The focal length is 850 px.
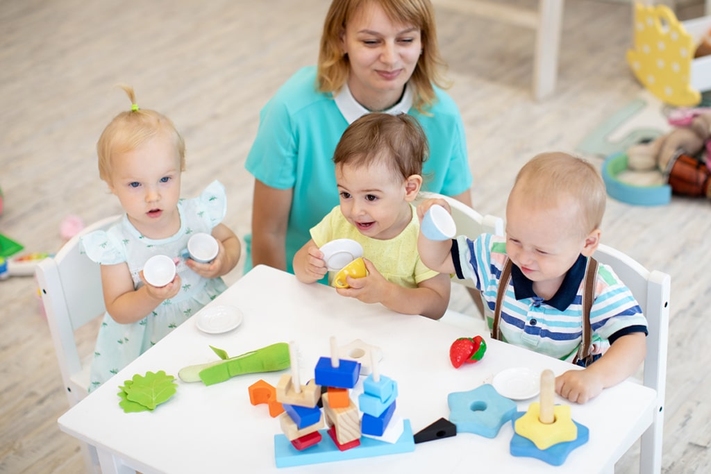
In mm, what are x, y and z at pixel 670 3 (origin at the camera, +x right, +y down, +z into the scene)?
(1461, -1082, 3961)

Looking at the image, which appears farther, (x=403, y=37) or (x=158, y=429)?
(x=403, y=37)

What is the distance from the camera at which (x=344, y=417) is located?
112 cm

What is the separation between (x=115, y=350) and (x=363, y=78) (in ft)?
2.48

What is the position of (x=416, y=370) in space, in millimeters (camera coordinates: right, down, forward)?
(92, 202, 1296)

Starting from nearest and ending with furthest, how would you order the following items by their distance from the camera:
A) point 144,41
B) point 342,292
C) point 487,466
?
point 487,466
point 342,292
point 144,41

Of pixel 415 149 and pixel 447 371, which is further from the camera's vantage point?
pixel 415 149

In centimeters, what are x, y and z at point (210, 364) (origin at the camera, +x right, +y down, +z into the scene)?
(-22, 19, 130)

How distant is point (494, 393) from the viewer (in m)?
1.22

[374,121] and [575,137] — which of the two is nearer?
[374,121]

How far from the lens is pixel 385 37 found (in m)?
1.75

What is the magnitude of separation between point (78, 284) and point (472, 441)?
2.80 feet

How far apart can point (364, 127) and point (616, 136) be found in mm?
1899

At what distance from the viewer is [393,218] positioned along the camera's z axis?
154 cm

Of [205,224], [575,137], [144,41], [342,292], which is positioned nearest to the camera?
[342,292]

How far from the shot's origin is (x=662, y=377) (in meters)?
1.43

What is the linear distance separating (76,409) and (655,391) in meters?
0.84

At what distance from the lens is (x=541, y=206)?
1252mm

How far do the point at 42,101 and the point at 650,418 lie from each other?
3083mm

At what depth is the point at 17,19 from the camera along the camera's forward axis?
4359 millimetres

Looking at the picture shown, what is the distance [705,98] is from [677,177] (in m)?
0.57

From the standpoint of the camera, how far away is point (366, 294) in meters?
1.43

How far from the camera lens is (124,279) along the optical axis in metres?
1.65
